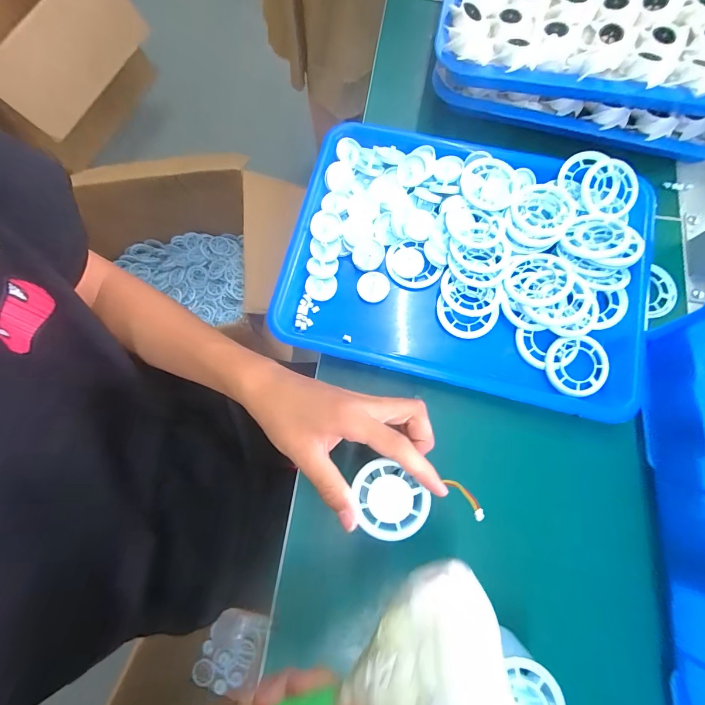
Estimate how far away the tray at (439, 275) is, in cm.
34.3
